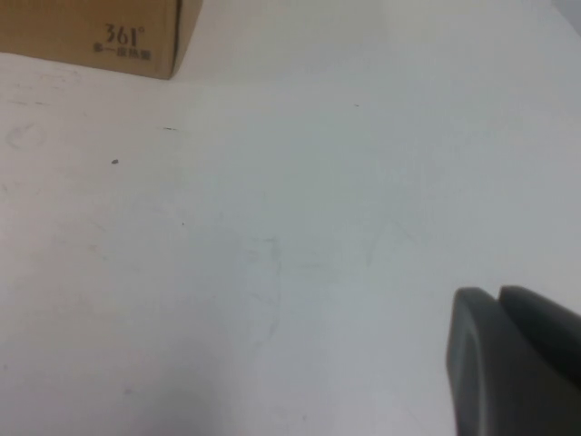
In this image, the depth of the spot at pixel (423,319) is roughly 242 mm.
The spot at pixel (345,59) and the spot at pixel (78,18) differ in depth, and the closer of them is the spot at pixel (78,18).
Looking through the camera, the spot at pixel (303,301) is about 234 mm away.
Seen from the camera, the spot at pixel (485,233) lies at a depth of 301 mm.
